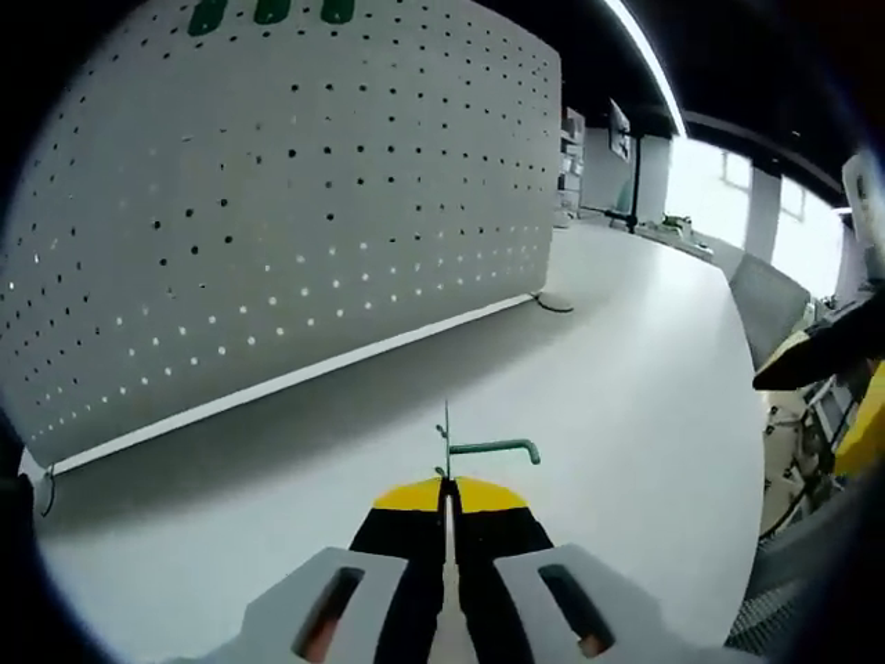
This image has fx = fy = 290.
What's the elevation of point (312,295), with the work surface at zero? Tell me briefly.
Measured up from the work surface, point (312,295) is at 7 cm.
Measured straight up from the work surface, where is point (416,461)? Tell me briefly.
Measured up from the work surface, point (416,461) is at 0 cm.
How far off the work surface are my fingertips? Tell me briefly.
To bring its tips level with the work surface, the hand must descend 4 cm.
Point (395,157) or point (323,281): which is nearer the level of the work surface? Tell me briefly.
Of point (395,157) and point (323,281), point (323,281) is lower.
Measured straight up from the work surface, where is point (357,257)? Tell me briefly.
Measured up from the work surface, point (357,257) is at 9 cm.
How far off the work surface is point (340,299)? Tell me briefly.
Measured up from the work surface, point (340,299) is at 6 cm.
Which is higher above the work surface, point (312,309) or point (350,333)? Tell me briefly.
The one that's higher is point (312,309).
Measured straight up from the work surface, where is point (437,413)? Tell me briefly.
Point (437,413) is 0 cm above the work surface.
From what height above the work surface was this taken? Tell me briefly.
The camera is 15 cm above the work surface.
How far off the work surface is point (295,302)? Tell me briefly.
Measured up from the work surface, point (295,302) is at 7 cm.
